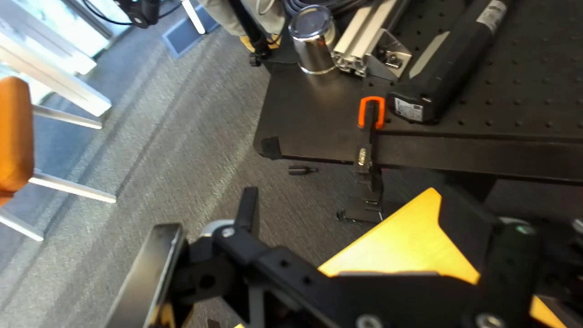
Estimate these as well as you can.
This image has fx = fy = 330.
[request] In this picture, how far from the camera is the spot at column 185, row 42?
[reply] The spot at column 185, row 42 sits about 179cm away.
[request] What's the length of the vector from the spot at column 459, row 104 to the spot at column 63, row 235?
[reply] I'd say 177cm.
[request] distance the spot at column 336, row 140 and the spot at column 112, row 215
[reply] Close to 140cm.
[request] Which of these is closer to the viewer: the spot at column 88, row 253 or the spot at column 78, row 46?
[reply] The closer one is the spot at column 88, row 253.
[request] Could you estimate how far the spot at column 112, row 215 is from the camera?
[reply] About 150cm.
